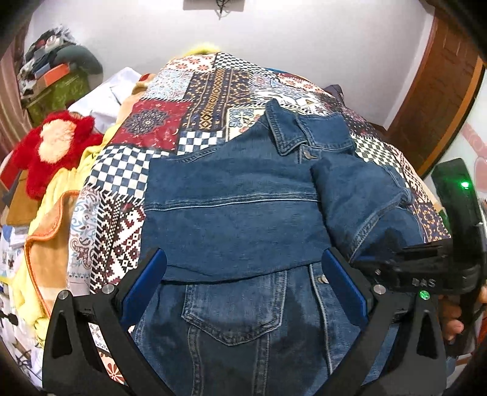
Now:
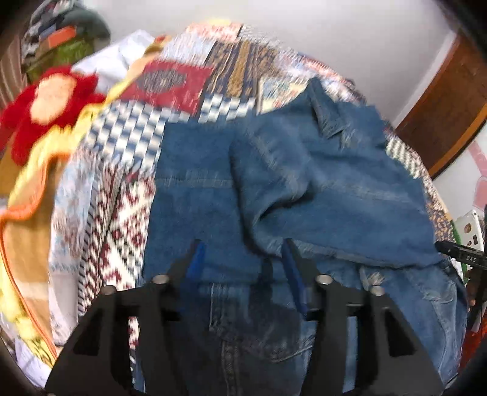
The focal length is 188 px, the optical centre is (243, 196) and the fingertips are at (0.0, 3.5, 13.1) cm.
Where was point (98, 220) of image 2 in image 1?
[103, 240]
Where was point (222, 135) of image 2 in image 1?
[193, 168]
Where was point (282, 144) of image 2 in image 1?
[240, 169]
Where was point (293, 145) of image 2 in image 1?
[250, 168]
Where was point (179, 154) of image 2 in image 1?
[160, 188]
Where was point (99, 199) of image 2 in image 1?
[103, 225]
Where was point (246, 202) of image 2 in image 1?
[210, 218]
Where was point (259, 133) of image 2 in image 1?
[222, 162]
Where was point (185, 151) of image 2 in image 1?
[164, 185]
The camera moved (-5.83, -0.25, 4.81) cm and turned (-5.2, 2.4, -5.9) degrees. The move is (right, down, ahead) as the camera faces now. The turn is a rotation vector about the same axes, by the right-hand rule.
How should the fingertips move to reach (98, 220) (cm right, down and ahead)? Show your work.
Match in image 1: (103, 240)
Lens distortion: too large to triangulate
Depth by eye ≈ 16.4 cm
Right of the camera ≈ -16.4 cm
Down from the camera ≈ 2.7 cm
Offset = (right, down, depth) − fingertips = (-16.4, 2.7, 16.4) − (0.0, 3.5, 13.1) = (-16.4, -0.8, 3.3) cm
Would closing now pinch that exact spot? no
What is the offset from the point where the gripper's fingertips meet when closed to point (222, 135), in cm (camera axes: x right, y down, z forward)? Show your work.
Match in image 1: (193, 168)
Lens distortion: small
Without the rotation = (193, 168) rotated by (5.2, -2.4, 5.9) degrees = (188, 144)
Parallax in x = 188 − 222 = -34 px
Pixels from centre = 188 − 243 = -55 px
Depth = (focal length × move right − pixels from centre × move ahead) / parallax = (188 × (-5.83) − (-55) × 4.81) / (-34) = (-1096.04 − (-264.55)) / (-34) = -831.49 / (-34) = 24.5 cm
Right of the camera ≈ -2.9 cm
Down from the camera ≈ -8.3 cm
Offset = (right, down, depth) − fingertips = (-2.9, -8.3, 24.5) − (0.0, 3.5, 13.1) = (-2.9, -11.8, 11.4) cm
Would closing now pinch that exact spot? no
